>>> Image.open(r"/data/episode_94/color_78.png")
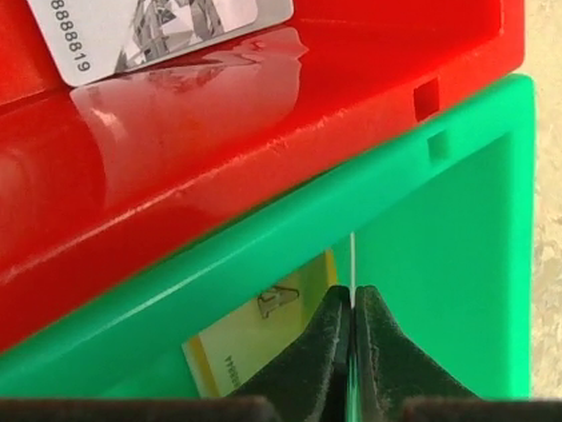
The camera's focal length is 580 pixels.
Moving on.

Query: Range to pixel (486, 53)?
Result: Pixel (486, 53) sits about 0.114 m away.
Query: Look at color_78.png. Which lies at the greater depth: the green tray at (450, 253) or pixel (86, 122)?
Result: That's the green tray at (450, 253).
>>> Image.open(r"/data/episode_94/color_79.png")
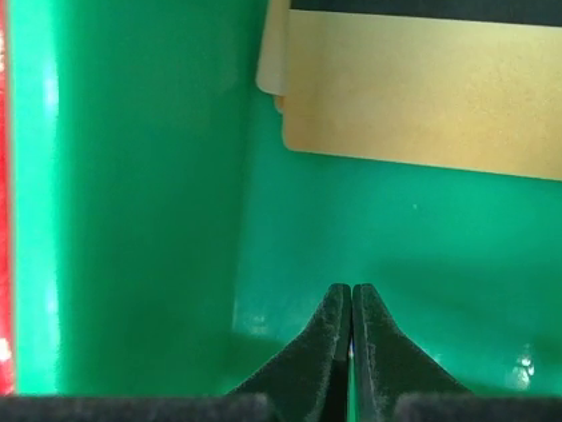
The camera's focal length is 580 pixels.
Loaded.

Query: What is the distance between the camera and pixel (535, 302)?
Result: The camera is 0.146 m from pixel (535, 302).
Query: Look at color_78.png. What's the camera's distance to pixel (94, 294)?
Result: 0.078 m.
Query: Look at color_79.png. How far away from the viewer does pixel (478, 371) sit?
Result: Somewhere near 0.156 m.
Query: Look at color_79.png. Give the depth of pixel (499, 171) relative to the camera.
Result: I'd estimate 0.138 m.
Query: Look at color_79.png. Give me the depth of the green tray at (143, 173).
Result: Somewhere near 0.114 m.
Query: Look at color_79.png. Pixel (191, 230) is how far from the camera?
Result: 0.139 m from the camera.
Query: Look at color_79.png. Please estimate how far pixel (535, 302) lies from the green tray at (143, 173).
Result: I'd say 0.103 m.
